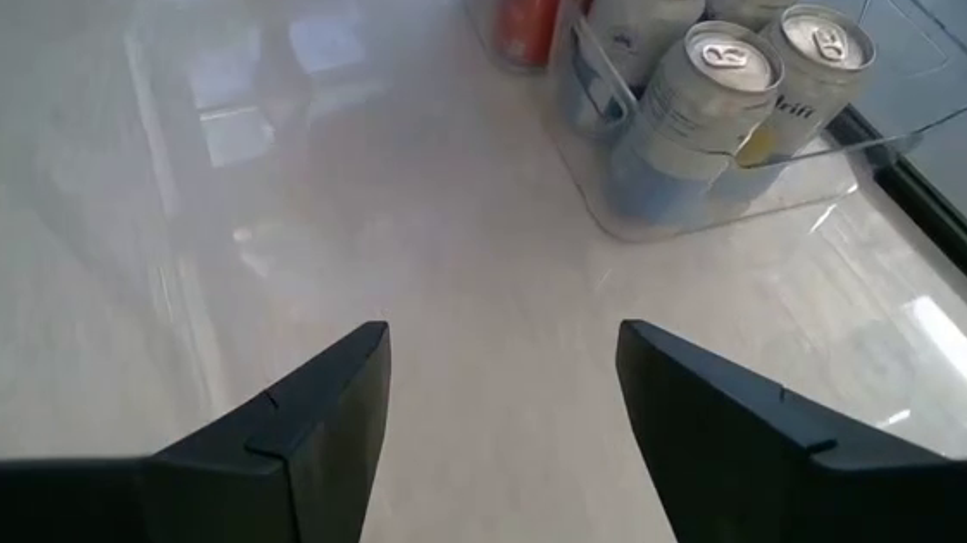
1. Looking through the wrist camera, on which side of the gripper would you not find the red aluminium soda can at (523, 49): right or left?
Left
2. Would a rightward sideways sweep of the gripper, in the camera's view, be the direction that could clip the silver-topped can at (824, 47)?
Yes
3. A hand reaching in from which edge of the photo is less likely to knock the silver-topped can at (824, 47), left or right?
Left
